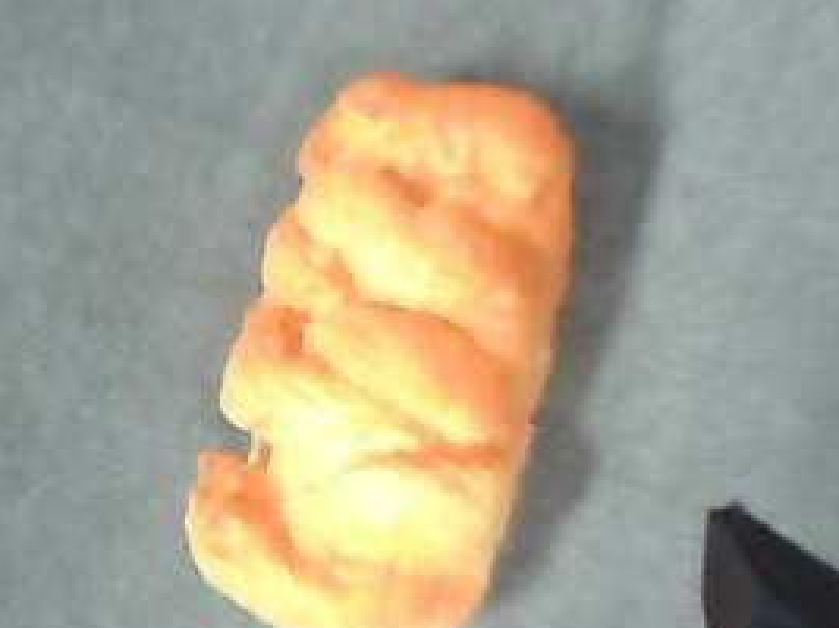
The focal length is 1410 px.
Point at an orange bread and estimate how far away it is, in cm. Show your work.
Pixel: (384, 378)
Edge pixels: (245, 319), (540, 398)
Span in pixels = √((540 − 245)² + (398 − 319)²) = 305 px
Real span ≈ 5.7 cm
Distance = focal length × real span / span in pixels = 1410 × 5.7 / 305 = 26.4 cm
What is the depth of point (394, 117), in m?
0.27
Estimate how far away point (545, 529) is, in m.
0.28
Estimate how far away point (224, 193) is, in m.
0.32
